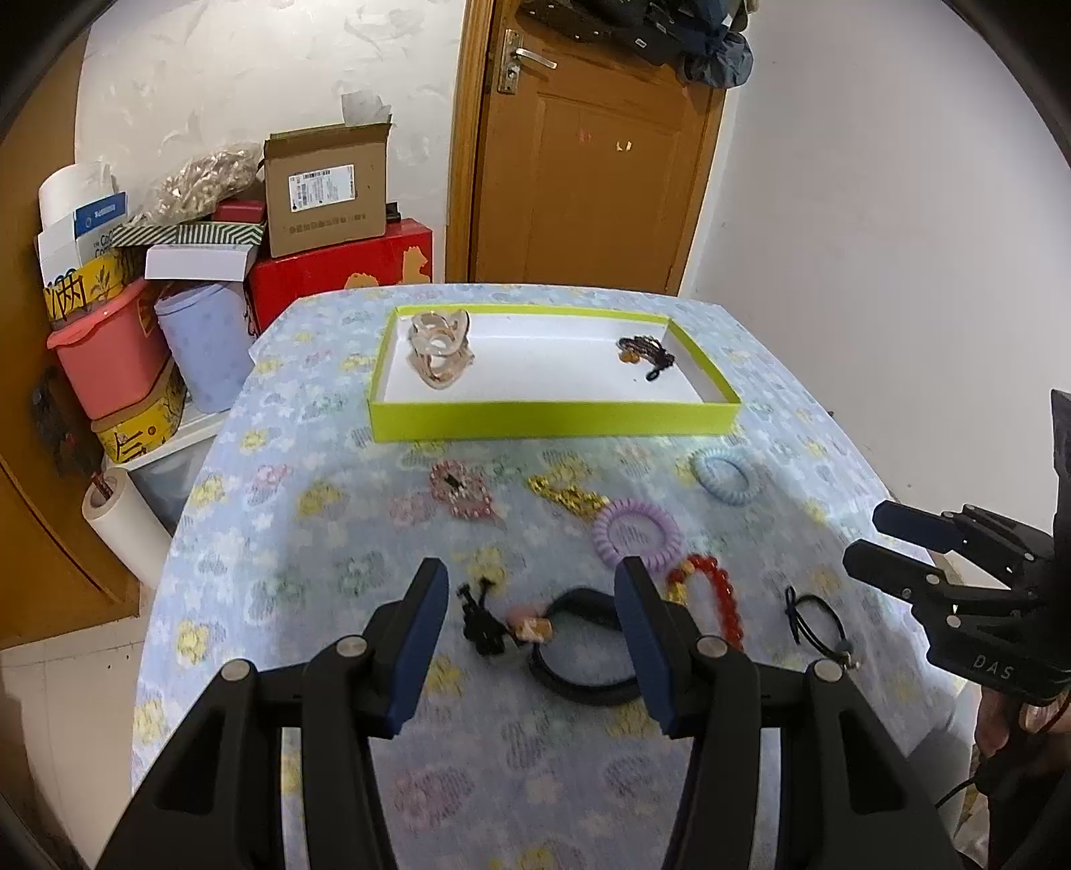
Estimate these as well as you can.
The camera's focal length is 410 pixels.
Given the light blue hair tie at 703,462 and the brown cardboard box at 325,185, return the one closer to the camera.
The light blue hair tie.
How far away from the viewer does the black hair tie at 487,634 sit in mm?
Around 172mm.
